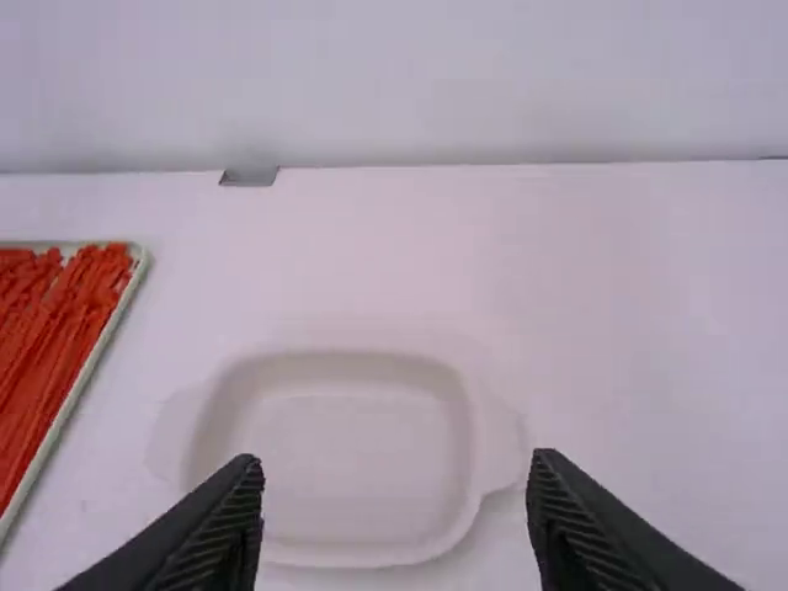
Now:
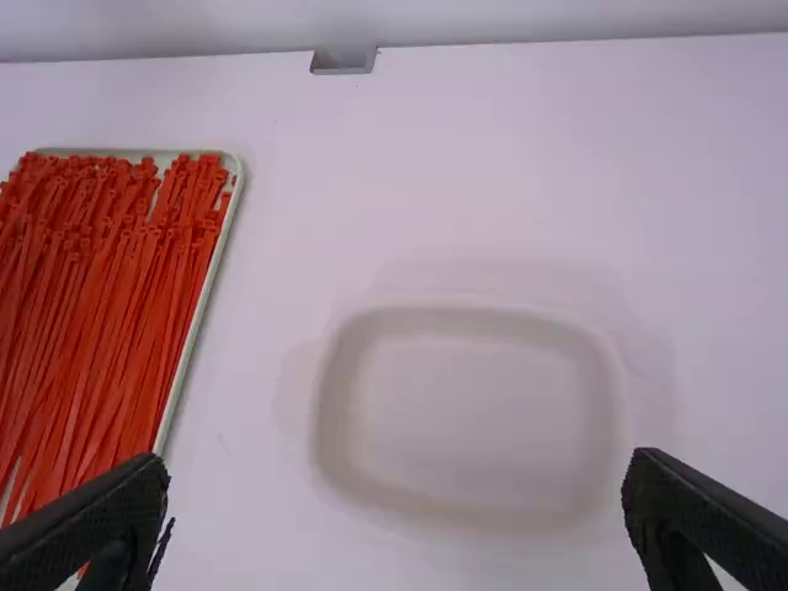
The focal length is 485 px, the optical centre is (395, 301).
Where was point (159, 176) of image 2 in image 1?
[63, 263]
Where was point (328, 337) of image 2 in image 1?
[211, 380]
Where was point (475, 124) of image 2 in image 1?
[357, 221]
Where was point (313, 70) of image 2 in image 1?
[221, 183]
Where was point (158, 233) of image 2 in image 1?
[51, 308]
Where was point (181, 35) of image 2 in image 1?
[105, 155]
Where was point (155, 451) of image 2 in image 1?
[3, 521]
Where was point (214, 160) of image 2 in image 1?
[120, 249]
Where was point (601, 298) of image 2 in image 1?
[463, 345]
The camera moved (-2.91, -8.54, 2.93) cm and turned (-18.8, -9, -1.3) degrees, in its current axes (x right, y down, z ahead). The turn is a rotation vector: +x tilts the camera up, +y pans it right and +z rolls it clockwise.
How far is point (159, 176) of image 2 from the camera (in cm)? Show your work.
Match in image 1: (63, 263)
Lens distortion: small
With the camera's turn undone = (63, 263) rotated by (18.8, 9, 1.3) degrees = (146, 97)
Parallax in y = 97 - 176 = -79 px
Pixels from centre = 97 - 301 = -204 px
Depth = (focal length * move down - pixels from centre * move ahead) / parallax = (485 * (-8.54) - (-204) * 2.93) / (-79) = (-4141.9 - (-597.72)) / (-79) = -3544.18 / (-79) = 44.9 cm
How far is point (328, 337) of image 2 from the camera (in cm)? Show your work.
Match in image 1: (211, 380)
Lens distortion: small
With the camera's turn undone = (211, 380) rotated by (18.8, 9, 1.3) degrees = (294, 216)
Parallax in y = 216 - 337 = -121 px
Pixels from centre = 216 - 301 = -85 px
Depth = (focal length * move down - pixels from centre * move ahead) / parallax = (485 * (-8.54) - (-85) * 2.93) / (-121) = (-4141.9 - (-249.05)) / (-121) = -3892.85 / (-121) = 32.2 cm
